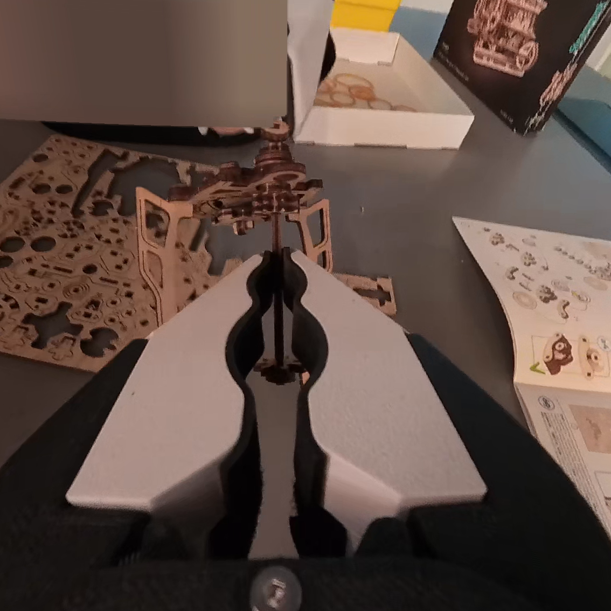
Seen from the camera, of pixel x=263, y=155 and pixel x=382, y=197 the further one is pixel x=382, y=197.
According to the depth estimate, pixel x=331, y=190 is 34 cm from the camera.
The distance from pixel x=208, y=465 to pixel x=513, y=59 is 54 cm.
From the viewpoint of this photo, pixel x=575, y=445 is 24 cm away.
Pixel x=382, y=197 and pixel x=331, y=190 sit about 4 cm from each other.
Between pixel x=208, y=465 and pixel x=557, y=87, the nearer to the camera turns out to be pixel x=208, y=465.
